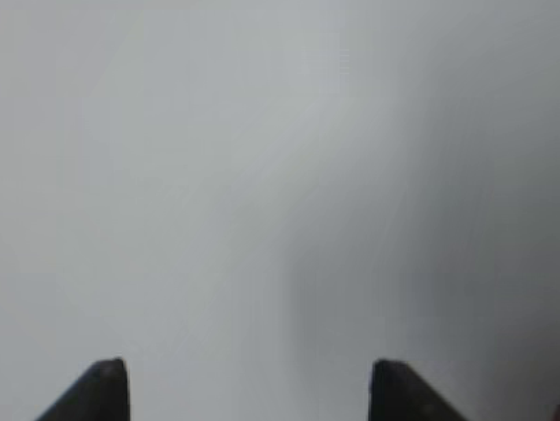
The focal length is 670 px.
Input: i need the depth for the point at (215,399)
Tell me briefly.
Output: Its depth is about 10.8 in.
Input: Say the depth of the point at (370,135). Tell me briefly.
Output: Looks like 9.5 in.
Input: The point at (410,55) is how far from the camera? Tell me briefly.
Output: Somewhere near 9.2 in.
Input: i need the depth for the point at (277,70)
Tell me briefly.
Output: Close to 9.6 in.
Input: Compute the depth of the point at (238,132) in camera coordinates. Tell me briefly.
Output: 9.9 in, roughly.
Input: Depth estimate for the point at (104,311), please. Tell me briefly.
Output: The point at (104,311) sits about 10.9 in away.
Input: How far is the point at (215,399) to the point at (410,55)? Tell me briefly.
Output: Close to 6.0 in.
